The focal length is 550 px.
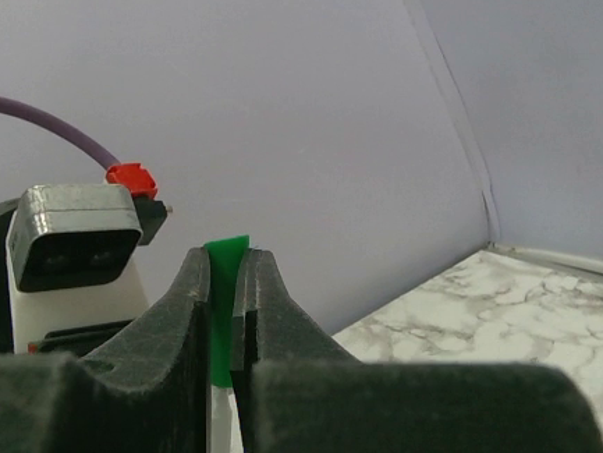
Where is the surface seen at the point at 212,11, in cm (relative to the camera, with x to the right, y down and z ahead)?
(-11.5, -27.7, 68.6)

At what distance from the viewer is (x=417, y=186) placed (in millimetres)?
844

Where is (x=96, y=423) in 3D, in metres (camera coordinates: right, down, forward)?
(-0.014, 0.014, 0.038)

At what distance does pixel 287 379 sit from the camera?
3.5 centimetres

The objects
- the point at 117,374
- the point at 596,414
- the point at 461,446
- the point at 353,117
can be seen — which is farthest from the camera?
the point at 353,117

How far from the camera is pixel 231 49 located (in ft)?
2.31

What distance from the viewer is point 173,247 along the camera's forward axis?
0.71m

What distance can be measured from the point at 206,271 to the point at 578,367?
549 mm

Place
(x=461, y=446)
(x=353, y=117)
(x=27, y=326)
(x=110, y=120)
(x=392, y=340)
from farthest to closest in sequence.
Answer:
1. (x=353, y=117)
2. (x=392, y=340)
3. (x=110, y=120)
4. (x=27, y=326)
5. (x=461, y=446)

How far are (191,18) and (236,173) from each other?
208 millimetres

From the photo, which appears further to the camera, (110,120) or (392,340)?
(392,340)

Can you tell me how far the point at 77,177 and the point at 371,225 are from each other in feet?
1.37

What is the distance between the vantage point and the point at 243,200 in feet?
2.43

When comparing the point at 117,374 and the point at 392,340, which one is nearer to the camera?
the point at 117,374

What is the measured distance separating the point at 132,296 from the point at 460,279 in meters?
0.65

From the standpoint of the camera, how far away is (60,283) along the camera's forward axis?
0.698 ft

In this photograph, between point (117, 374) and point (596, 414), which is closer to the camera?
point (117, 374)

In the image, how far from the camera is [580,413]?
1.41 inches

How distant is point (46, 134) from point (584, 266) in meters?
0.69

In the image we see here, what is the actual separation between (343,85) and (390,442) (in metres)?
0.77

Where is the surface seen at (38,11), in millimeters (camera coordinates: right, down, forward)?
(-308, -251, 603)

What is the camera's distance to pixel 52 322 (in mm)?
213

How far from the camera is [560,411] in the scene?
0.04 metres
